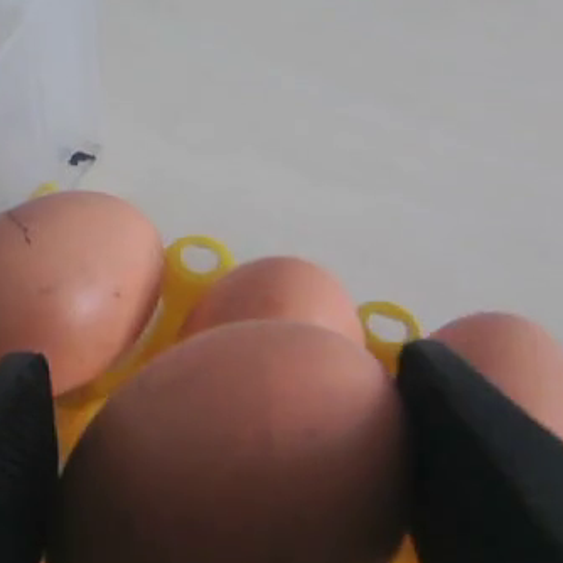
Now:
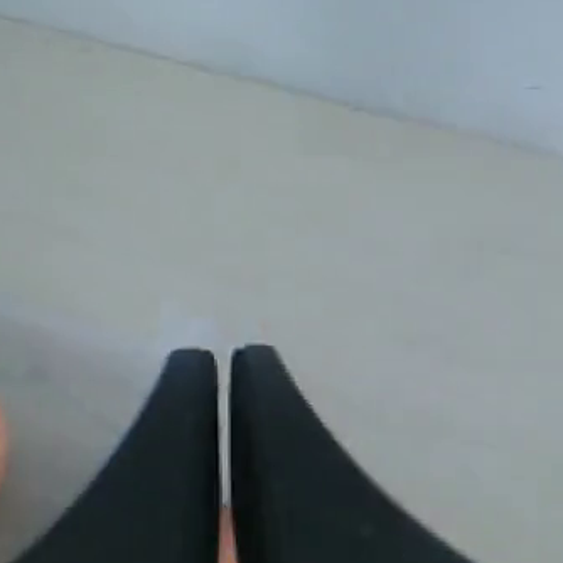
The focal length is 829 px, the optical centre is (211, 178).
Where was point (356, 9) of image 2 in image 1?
out of view
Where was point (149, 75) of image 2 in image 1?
out of view
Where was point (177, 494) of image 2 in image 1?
on the gripper
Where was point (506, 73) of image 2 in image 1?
out of view
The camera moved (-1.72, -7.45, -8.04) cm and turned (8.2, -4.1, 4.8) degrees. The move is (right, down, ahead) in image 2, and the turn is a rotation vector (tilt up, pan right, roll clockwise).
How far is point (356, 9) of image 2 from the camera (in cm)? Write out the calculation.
Same point in image 1: out of view, so can't triangulate
Depth ≈ 45.9 cm
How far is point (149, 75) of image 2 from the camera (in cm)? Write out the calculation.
Same point in image 1: out of view, so can't triangulate
Depth ≈ 53.3 cm
